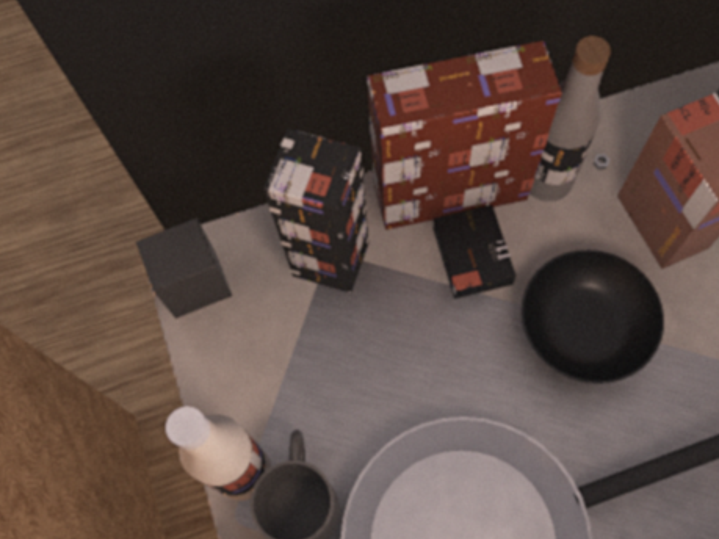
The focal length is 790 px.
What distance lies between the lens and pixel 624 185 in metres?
0.89

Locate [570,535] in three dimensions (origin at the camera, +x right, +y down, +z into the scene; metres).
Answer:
(0.207, 0.260, 0.747)

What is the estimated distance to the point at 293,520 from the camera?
78.5cm

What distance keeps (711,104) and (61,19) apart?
649mm

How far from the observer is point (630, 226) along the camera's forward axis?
90.0 cm

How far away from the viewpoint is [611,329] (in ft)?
2.78

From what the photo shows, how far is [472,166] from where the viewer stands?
0.82 m

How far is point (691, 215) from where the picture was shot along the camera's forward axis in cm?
77.7

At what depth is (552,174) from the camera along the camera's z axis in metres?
0.86

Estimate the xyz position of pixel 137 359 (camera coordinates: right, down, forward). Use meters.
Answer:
(-0.432, 0.177, 1.540)

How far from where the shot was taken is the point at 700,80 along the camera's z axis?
38.27 inches

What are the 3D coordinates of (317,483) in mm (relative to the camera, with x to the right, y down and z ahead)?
(-43, 221, 799)

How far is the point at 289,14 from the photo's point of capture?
3.012 feet
